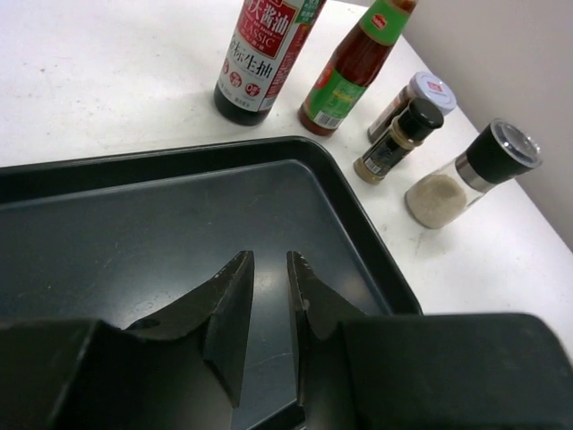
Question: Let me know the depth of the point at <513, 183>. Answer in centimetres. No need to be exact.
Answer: 58 centimetres

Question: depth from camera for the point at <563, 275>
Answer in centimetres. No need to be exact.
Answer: 50 centimetres

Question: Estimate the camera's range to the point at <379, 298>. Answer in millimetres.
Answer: 341 millimetres

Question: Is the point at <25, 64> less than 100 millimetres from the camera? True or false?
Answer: false

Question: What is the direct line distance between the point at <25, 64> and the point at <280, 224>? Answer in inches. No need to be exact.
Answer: 11 inches

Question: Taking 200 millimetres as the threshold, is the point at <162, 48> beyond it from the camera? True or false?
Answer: true

